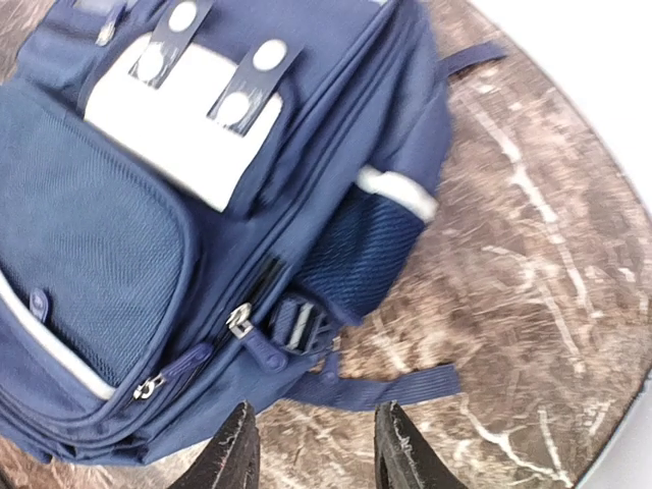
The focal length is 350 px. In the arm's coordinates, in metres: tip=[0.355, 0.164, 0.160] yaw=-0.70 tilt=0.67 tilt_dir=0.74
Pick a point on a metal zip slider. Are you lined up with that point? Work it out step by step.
Metal zip slider: pixel (200, 351)
Where the gripper would land if lowered straight down: (301, 373)
Error right in the picture ≈ -0.052 m
Error up in the picture ≈ 0.014 m
Picture right, in the arm's axes = (cos(yaw), sin(yaw)) = (cos(-0.70), sin(-0.70)) = (0.765, -0.644)
Picture up, in the arm's axes = (-sin(yaw), cos(yaw)) = (0.644, 0.765)
Move = error right × picture right + error up × picture up = -0.052 × (0.765, -0.644) + 0.014 × (0.644, 0.765) = (-0.031, 0.044) m
Goal = tip + move = (0.355, 0.164) + (-0.031, 0.044) = (0.324, 0.208) m
Length of the move = √((-0.031)² + 0.044²) = 0.054 m
Lined up (within 0.02 m)? 0.054 ≥ 0.02, so no
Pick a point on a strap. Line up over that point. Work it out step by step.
Strap: pixel (487, 51)
Where the gripper would land if lowered straight down: (301, 373)
Error right in the picture ≈ 0.194 m
Error up in the picture ≈ 0.291 m
Picture right, in the arm's axes = (cos(yaw), sin(yaw)) = (cos(-0.70), sin(-0.70)) = (0.765, -0.644)
Picture up, in the arm's axes = (-sin(yaw), cos(yaw)) = (0.644, 0.765)
Move = error right × picture right + error up × picture up = 0.194 × (0.765, -0.644) + 0.291 × (0.644, 0.765) = (0.336, 0.098) m
Goal = tip + move = (0.355, 0.164) + (0.336, 0.098) = (0.691, 0.262) m
Length of the move = √(0.336² + 0.098²) = 0.350 m
Lined up already (within 0.02 m)? 0.350 ≥ 0.02, so no
